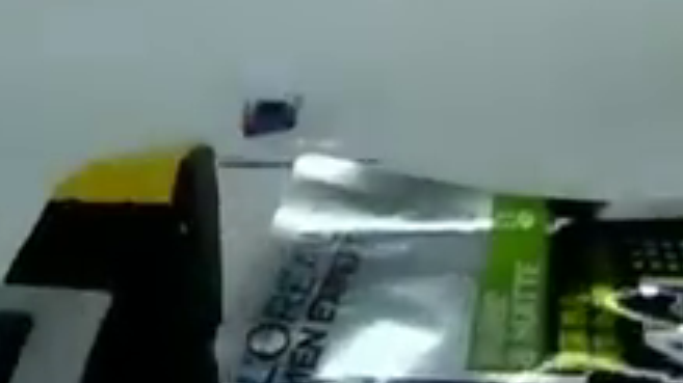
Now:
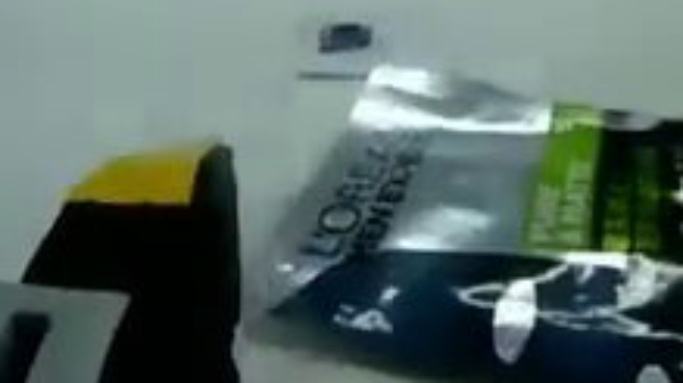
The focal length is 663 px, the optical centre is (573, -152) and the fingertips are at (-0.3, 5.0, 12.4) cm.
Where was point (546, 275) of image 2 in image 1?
out of view
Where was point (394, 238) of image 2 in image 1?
[329, 364]
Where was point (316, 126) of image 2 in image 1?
[240, 228]
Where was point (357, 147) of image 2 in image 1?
[283, 255]
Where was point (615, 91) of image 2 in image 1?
[563, 170]
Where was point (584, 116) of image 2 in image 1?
[529, 210]
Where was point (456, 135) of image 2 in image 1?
[391, 237]
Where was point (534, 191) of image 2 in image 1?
[480, 302]
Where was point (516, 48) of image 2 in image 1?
[457, 117]
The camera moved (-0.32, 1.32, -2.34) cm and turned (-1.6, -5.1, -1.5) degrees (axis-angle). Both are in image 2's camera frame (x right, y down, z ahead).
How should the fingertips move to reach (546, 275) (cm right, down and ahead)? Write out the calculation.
Match in image 1: out of view, so can't triangulate
Depth by eye ≈ 12.5 cm
Right of the camera ≈ -0.6 cm
Down from the camera ≈ 9.5 cm
From the fingertips = (right, down, depth) - fingertips = (-0.6, 9.5, 12.5) - (-0.3, 5.0, 12.4) = (-0.3, 4.5, 0.1) cm
Is that point where the fingertips would close? no
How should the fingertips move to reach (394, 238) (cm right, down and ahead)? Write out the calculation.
Match in image 1: (329, 364)
Lens distortion: too large to triangulate
Depth by eye ≈ 13.0 cm
Right of the camera ≈ -4.1 cm
Down from the camera ≈ 9.0 cm
From the fingertips = (right, down, depth) - fingertips = (-4.1, 9.0, 13.0) - (-0.3, 5.0, 12.4) = (-3.8, 4.0, 0.6) cm
Is that point where the fingertips would close? no
